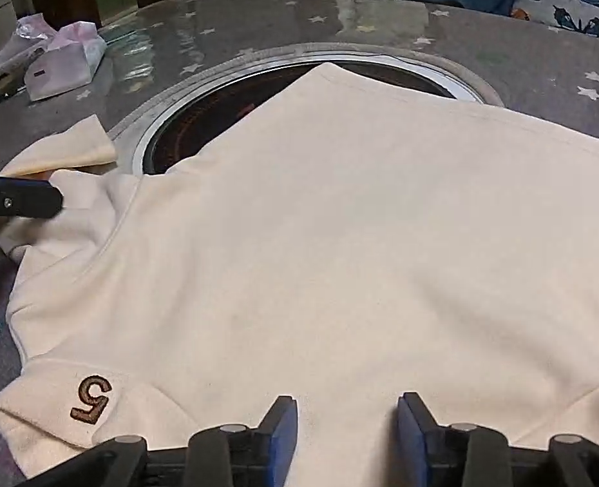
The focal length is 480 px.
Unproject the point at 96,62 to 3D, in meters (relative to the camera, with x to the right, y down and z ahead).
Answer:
(-0.255, -0.229, 0.532)

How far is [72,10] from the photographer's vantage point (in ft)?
9.174

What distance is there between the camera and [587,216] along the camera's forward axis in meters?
0.216

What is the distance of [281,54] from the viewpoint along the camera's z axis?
1.499 ft

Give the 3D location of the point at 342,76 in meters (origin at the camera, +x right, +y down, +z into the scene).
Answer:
(0.033, -0.136, 0.372)

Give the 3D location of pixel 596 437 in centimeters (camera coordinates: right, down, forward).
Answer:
(9.7, 6.2, 12.5)

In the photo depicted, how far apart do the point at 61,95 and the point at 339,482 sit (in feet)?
1.734

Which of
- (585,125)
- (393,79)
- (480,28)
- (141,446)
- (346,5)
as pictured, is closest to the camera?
(141,446)

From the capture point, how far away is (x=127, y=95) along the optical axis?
444 millimetres

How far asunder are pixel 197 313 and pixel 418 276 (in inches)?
3.89

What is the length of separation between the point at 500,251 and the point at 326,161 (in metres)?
0.120

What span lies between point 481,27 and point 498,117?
0.240m

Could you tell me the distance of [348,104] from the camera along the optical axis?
33.7 centimetres

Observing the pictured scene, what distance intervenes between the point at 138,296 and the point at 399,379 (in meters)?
0.127

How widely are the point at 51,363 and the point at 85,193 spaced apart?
0.139 m

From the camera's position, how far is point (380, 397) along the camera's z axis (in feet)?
0.536

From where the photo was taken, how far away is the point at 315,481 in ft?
0.474

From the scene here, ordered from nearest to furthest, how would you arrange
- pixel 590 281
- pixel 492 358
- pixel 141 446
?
pixel 141 446, pixel 492 358, pixel 590 281

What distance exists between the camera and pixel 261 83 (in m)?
0.413

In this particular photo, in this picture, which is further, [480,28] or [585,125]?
[480,28]

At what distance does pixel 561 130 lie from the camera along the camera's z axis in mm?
276

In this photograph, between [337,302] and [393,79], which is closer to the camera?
[337,302]

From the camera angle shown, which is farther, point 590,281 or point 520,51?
point 520,51
